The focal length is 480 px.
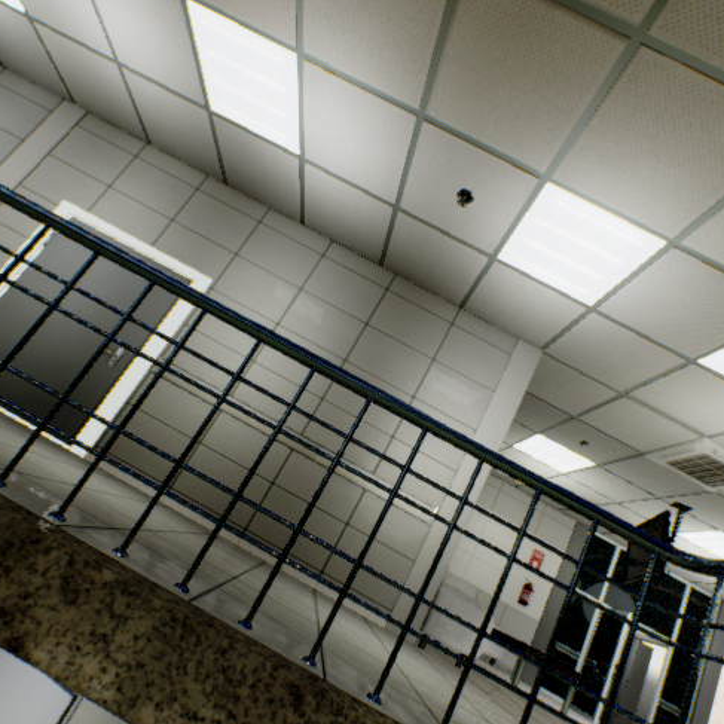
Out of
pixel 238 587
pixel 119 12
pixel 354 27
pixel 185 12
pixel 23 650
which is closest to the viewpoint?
pixel 23 650

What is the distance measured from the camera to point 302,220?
5494 mm

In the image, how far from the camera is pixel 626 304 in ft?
13.6

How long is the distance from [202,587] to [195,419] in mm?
3075

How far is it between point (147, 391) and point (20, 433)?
2.49 meters

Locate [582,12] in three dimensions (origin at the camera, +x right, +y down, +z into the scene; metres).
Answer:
(1.14, -1.80, 2.67)

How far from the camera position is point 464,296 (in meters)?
5.19

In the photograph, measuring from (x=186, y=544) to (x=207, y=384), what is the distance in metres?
2.35

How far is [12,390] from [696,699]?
40.5 ft

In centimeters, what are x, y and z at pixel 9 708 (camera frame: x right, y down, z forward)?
(-265, 261, 331)

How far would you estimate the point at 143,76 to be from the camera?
4.79 metres

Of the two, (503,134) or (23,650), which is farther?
(503,134)

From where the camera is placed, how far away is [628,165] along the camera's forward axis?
10.4 ft

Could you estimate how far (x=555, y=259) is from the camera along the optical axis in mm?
4119

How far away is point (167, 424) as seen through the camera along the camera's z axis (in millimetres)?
4588

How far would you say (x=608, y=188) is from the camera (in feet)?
11.0

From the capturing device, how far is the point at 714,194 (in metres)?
3.06

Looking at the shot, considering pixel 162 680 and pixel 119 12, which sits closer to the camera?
pixel 162 680

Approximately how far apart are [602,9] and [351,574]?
2.98 meters

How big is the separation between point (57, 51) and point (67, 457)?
4195 millimetres

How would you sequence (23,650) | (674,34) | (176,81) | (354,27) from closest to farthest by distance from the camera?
(23,650)
(674,34)
(354,27)
(176,81)

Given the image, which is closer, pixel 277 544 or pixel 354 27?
pixel 354 27

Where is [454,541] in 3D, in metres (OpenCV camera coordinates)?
(0.89, 1.75, 4.45)
